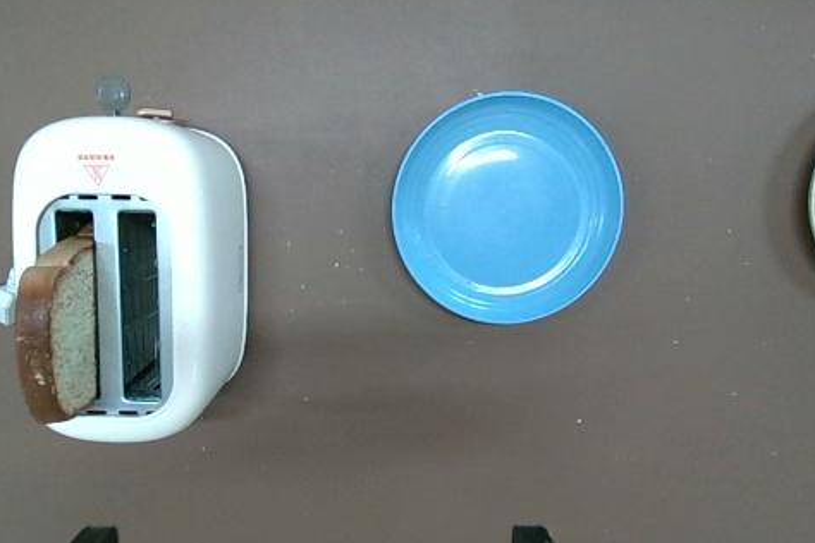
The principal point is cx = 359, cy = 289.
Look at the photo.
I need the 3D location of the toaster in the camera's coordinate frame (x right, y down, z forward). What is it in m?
(-0.131, -0.066, 0.430)
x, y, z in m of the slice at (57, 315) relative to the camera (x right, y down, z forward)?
(-0.174, 0.015, 0.382)
